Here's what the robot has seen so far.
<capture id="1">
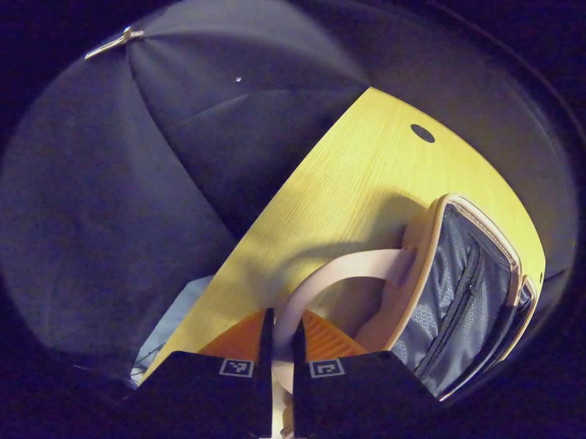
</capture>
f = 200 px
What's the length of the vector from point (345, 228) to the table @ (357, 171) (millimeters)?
84 millimetres
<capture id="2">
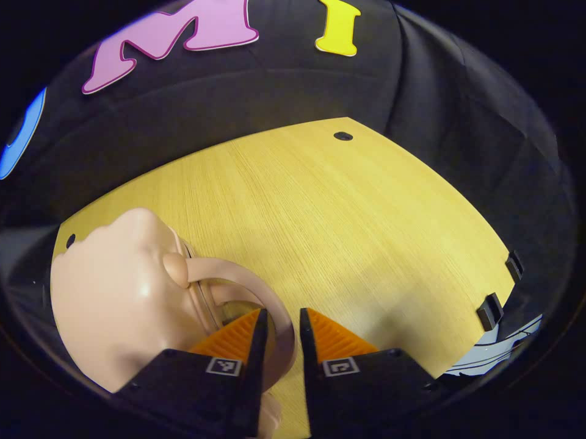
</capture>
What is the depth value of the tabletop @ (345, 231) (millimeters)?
309 millimetres
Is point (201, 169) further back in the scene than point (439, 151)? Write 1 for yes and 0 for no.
0
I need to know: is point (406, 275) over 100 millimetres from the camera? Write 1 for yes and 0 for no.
1
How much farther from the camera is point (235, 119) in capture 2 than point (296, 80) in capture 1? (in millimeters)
97 millimetres
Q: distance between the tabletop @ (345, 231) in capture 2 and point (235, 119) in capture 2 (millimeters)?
381 millimetres
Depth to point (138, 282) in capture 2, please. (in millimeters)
102 millimetres
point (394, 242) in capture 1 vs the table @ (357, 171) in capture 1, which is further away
the table @ (357, 171) in capture 1
